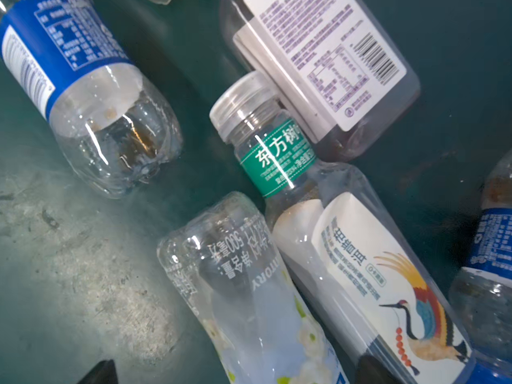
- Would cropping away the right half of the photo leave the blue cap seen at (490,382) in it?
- No.
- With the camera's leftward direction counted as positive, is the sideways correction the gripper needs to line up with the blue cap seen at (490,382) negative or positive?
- Negative.
